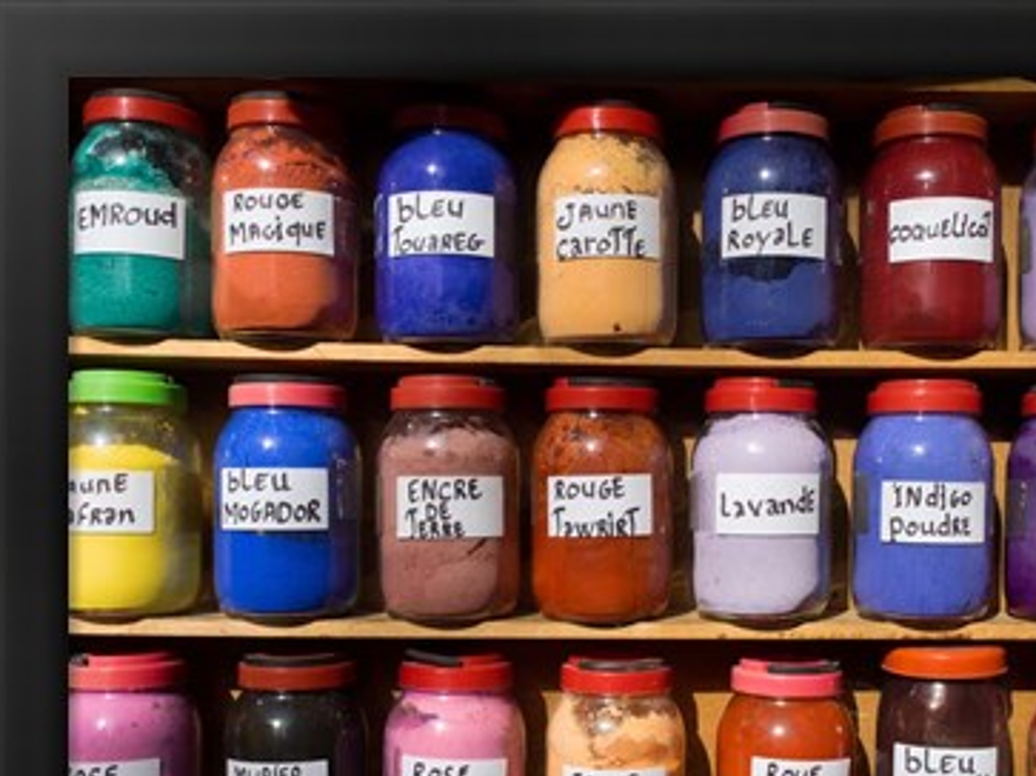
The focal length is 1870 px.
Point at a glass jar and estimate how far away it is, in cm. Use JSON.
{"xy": [283, 223], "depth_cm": 126.9}
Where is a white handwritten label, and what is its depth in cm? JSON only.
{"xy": [129, 223], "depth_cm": 126.6}
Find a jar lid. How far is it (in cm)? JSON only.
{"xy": [144, 109], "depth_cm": 129.1}
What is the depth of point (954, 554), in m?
1.281
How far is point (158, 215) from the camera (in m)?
1.276
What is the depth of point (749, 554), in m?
1.285
